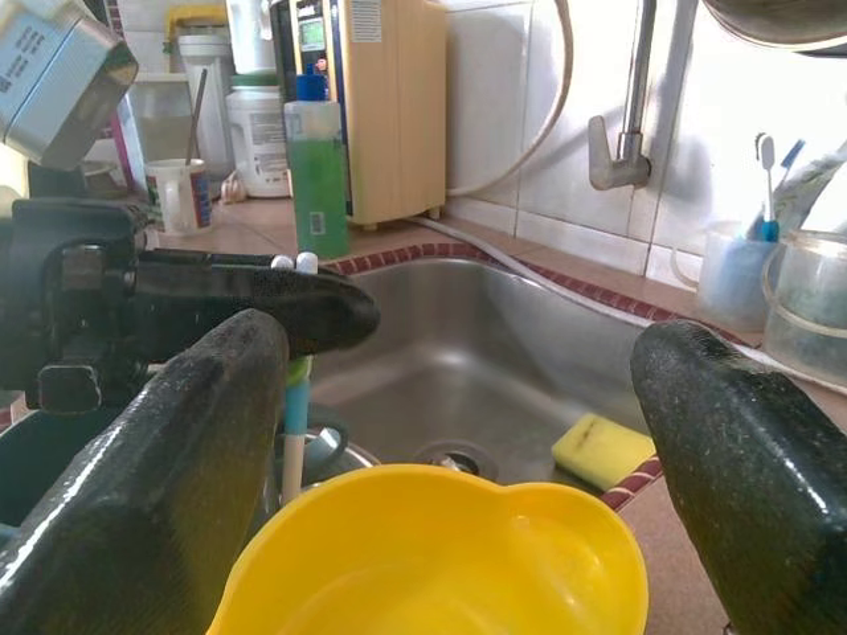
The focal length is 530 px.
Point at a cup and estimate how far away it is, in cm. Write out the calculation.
Location: (178, 185)
Endpoints: (151, 200), (208, 193)
Span in the image = √((208 − 151)² + (200 − 193)²) = 57 px
Real span ≈ 7.2 cm
Distance from the camera = focal length × real span ÷ span in the image = 530 × 7.2 ÷ 57 = 66.9 cm
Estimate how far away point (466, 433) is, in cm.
57.2
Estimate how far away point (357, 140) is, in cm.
62.4
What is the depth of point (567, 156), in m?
0.601
